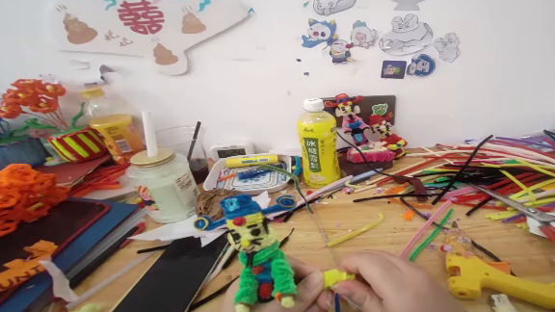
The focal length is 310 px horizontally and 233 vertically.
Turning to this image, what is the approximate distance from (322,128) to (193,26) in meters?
0.311

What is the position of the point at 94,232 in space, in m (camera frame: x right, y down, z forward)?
(-0.236, 0.129, 0.508)

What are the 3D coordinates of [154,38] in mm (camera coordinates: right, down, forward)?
(-201, -267, 533)

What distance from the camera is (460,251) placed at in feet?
1.156

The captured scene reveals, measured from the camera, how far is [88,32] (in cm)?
54.7

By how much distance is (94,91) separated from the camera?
0.601 meters

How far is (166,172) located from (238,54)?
0.921ft

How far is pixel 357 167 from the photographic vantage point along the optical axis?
0.545 metres

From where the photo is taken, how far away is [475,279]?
12.51 inches

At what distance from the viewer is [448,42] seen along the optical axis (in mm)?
458

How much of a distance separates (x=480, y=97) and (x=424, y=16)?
0.234 metres

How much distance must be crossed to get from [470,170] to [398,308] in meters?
0.364

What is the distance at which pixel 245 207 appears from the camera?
0.248m

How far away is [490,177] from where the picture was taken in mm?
457

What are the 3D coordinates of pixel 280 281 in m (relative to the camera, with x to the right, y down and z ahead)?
(0.006, 0.111, 0.237)

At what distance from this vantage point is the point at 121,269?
0.464m

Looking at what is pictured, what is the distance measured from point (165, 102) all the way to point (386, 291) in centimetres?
56.8
